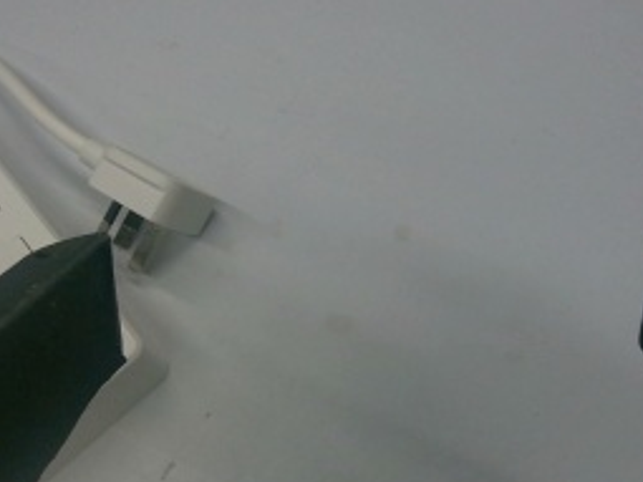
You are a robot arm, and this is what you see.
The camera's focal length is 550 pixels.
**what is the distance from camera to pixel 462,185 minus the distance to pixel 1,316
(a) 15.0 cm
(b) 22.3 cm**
a

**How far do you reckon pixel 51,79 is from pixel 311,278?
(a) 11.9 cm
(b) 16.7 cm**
b

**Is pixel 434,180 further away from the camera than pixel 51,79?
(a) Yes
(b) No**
b

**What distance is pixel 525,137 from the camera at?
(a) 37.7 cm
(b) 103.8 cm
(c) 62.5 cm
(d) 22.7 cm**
d

